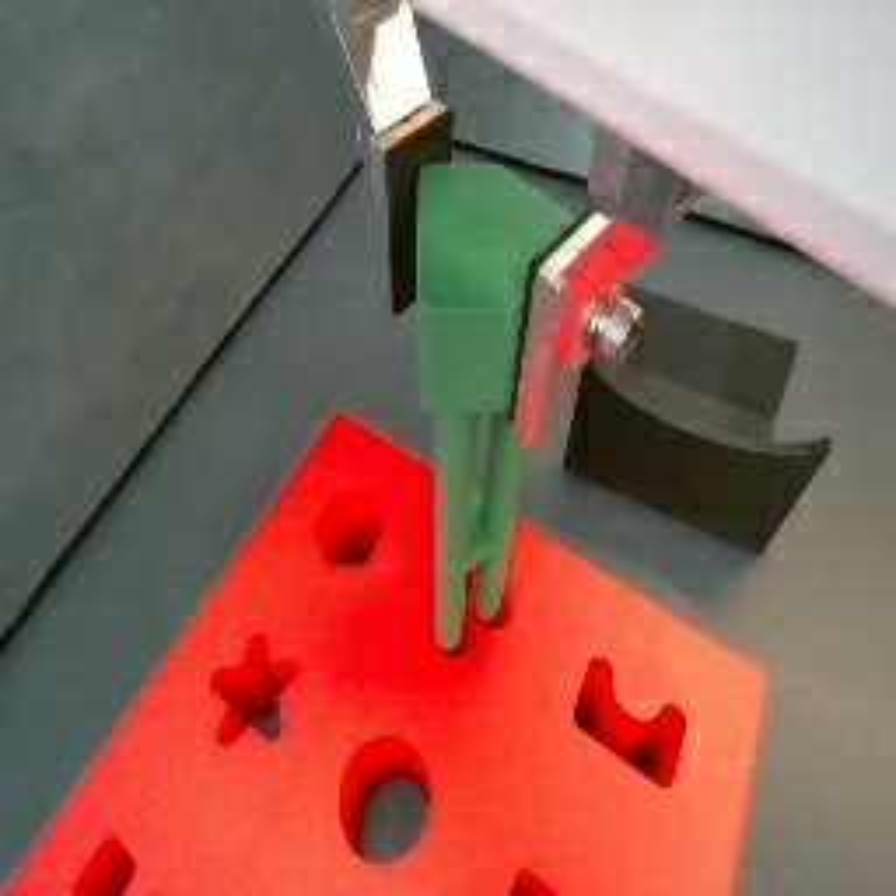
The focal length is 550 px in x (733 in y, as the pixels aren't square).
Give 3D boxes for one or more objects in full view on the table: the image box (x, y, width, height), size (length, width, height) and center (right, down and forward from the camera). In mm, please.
1. black curved block: [564, 290, 266, 263]; [115, 107, 63]; [146, -26, 330] mm

